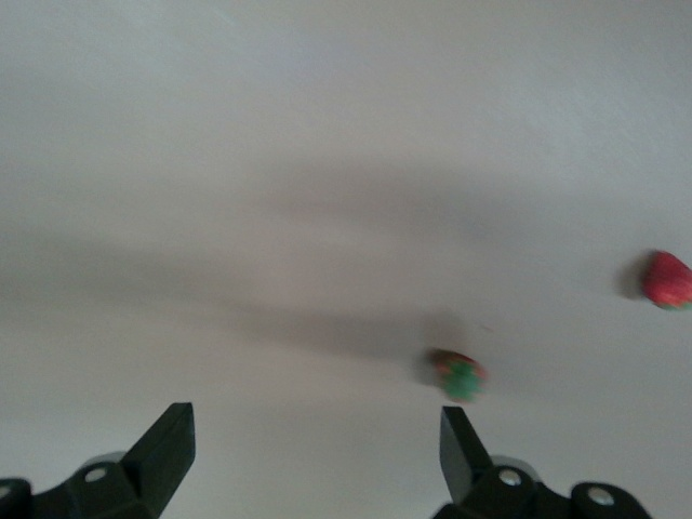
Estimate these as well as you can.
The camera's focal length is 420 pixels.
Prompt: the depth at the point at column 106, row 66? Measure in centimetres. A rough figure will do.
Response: It's roughly 22 centimetres from the lens.

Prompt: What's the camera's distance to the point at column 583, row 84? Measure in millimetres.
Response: I'd estimate 240 millimetres.

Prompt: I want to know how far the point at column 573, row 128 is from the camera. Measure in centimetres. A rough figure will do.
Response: Close to 25 centimetres.

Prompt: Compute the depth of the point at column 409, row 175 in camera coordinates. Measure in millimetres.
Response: 250 millimetres, roughly.

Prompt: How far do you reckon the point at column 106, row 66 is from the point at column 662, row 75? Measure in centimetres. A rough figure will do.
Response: Roughly 31 centimetres in a straight line.

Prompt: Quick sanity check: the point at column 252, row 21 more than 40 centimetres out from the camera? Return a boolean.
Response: False

